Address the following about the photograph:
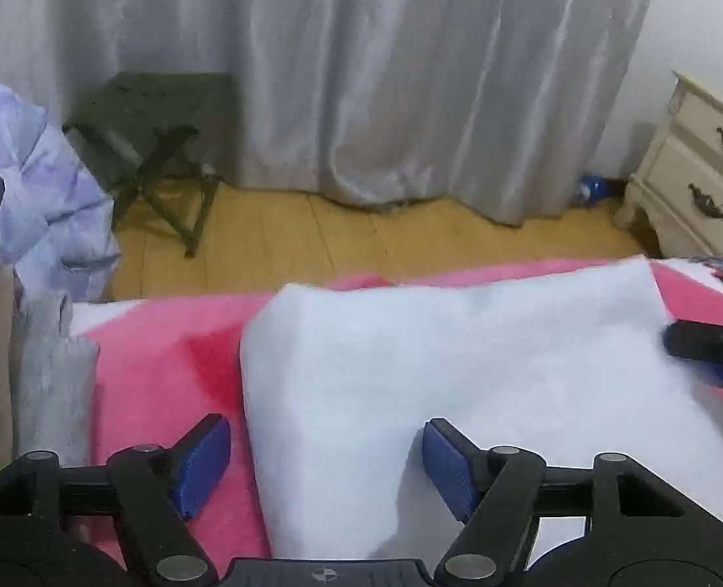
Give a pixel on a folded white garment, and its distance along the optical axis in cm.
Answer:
[489,366], 19.0 cm

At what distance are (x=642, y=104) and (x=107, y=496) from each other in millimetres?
1583

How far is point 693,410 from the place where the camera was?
193 mm

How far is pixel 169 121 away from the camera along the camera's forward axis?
885mm

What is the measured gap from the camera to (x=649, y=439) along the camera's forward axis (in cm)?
17.9

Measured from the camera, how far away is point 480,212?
52.35 inches

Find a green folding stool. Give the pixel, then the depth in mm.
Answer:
[156,145], 953 mm

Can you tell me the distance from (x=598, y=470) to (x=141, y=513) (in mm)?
87

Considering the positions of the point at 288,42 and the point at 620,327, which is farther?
the point at 288,42

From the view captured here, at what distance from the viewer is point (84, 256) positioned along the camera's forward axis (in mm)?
600

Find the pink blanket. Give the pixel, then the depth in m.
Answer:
(169, 353), 0.195 m

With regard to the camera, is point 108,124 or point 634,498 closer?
point 634,498

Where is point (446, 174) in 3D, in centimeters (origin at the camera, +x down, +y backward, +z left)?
(-32.0, -127.6, -23.0)

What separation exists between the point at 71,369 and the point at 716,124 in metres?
1.421

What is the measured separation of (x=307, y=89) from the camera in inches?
40.53

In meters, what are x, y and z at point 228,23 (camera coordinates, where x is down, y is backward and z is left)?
(-0.584, -0.909, 0.276)

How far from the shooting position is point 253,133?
3.541 feet

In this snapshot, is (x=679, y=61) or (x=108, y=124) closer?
(x=108, y=124)

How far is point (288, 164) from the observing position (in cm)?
116.2
